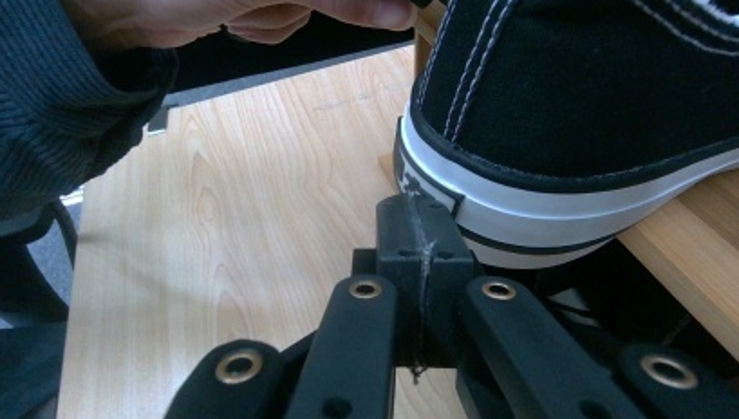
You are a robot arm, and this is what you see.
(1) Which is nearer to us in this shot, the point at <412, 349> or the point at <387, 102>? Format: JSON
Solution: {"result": "point at <412, 349>"}
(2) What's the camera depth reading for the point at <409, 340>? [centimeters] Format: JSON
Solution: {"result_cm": 8.6}
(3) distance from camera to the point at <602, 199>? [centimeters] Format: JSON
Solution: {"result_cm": 11.3}
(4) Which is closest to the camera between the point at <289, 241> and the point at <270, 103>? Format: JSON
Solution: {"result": "point at <289, 241>"}
